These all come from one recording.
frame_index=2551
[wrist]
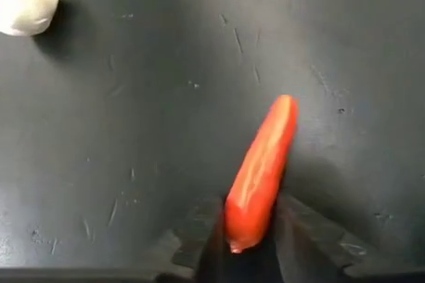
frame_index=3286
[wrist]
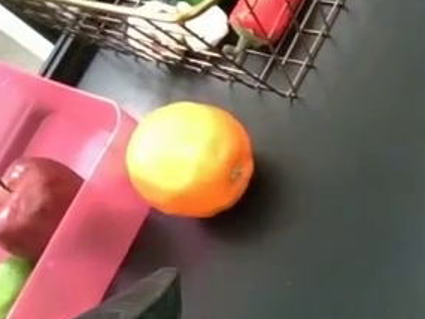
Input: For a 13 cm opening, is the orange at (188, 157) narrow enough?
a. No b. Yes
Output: b.
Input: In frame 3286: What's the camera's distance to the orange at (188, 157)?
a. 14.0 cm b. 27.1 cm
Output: b.
